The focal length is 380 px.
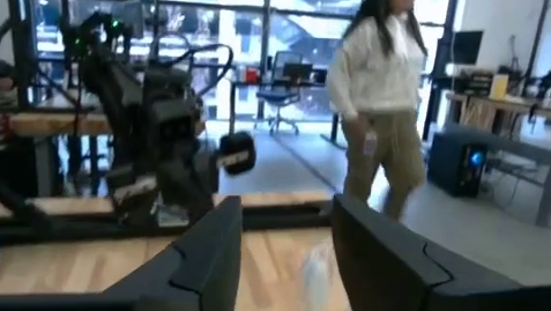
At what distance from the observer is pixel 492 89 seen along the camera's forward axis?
327.0 centimetres

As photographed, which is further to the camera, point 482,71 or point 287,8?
point 287,8

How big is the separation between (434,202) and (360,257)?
3.163 meters

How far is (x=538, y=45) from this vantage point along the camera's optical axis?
11.870 ft

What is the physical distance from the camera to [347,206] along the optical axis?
0.098 metres

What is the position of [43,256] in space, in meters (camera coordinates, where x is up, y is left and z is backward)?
(-0.149, 0.344, -0.541)

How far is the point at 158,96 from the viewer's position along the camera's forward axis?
18.47 inches

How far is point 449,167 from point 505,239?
0.868m

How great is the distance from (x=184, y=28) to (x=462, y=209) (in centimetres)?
348.6

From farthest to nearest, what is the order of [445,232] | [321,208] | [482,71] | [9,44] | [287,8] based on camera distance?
[287,8], [482,71], [445,232], [9,44], [321,208]

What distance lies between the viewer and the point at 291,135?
4646mm

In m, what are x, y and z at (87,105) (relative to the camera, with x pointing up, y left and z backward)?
(0.223, 0.845, -1.641)

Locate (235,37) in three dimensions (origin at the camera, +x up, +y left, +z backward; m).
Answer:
(1.444, 0.499, -4.572)

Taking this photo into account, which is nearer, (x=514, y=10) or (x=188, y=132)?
(x=188, y=132)

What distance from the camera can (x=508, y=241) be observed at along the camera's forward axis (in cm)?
246.7

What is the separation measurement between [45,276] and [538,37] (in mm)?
4348

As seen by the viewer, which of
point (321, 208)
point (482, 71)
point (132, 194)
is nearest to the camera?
point (132, 194)

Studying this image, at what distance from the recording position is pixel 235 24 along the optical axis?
178.41 inches

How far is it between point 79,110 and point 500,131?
342.6 centimetres

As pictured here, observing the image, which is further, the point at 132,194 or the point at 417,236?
the point at 132,194

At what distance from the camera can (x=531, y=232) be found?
261.3cm

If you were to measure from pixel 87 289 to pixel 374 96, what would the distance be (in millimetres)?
1749

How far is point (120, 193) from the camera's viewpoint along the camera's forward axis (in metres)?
0.433
